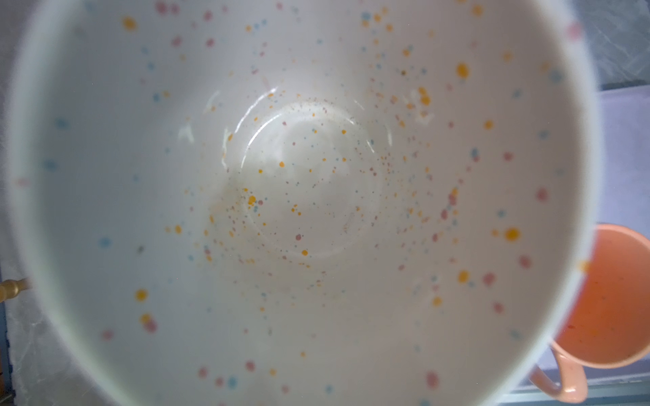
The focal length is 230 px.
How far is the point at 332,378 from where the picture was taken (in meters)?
0.047

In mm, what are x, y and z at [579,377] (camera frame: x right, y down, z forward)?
(180, 115, 157)

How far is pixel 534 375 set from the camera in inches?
6.63

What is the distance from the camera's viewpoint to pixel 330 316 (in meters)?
0.063

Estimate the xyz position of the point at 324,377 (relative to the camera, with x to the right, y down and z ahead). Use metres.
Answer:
(0.001, 0.035, 0.048)

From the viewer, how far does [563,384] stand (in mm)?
154

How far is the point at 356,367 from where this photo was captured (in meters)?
0.044

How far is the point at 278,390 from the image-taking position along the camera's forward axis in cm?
4.5

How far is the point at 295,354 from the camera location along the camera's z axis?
48 mm

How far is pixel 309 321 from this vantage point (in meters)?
0.058

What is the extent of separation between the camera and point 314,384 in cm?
4.6
